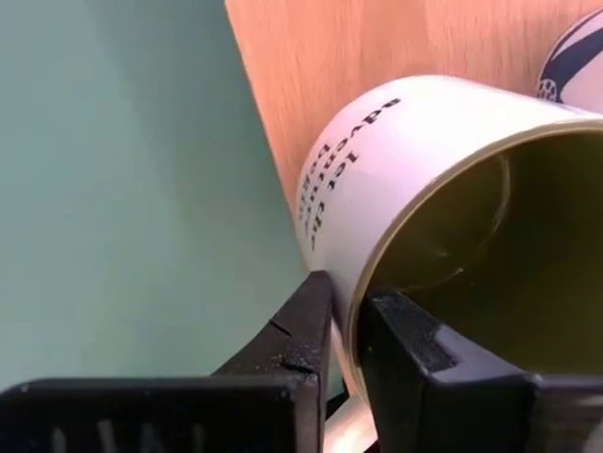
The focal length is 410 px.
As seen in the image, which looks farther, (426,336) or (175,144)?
(175,144)

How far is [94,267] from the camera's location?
22.4 cm

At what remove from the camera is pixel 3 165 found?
197 mm

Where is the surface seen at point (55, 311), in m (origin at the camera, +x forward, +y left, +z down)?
(0.230, 0.137, 0.048)

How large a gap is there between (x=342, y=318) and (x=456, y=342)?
3.6 centimetres

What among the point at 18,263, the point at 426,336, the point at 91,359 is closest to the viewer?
the point at 426,336

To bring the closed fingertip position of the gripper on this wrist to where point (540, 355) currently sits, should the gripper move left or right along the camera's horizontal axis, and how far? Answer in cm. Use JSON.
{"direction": "right", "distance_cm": 6.9}

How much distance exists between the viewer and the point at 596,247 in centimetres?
13.3

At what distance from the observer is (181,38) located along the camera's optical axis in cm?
18.9

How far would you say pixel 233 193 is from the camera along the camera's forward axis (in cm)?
22.0

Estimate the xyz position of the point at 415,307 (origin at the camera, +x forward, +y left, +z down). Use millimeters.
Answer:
(82, -23, 17)

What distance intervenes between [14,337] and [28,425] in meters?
0.24

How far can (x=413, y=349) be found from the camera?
6.6 cm

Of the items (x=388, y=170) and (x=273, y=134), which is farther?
(x=273, y=134)

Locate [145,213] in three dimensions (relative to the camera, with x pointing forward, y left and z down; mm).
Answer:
(217, 82, -7)

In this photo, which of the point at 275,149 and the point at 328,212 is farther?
the point at 275,149

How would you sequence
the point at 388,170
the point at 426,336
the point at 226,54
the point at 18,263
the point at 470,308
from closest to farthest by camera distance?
the point at 426,336
the point at 388,170
the point at 470,308
the point at 226,54
the point at 18,263

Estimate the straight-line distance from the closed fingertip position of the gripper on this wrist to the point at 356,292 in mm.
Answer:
14

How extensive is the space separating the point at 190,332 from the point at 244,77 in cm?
15.2

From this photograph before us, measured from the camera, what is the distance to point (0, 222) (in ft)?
0.68

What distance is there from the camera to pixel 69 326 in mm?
235

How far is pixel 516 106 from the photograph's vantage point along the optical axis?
10.5 cm

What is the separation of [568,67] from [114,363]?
27.7cm

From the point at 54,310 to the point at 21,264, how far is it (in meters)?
0.03

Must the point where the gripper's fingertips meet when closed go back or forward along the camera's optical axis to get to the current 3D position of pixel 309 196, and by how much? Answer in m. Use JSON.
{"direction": "forward", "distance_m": 0.032}

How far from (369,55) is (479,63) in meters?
0.05

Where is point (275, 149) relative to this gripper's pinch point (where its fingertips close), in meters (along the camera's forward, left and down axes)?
(0.061, 0.025, -0.051)
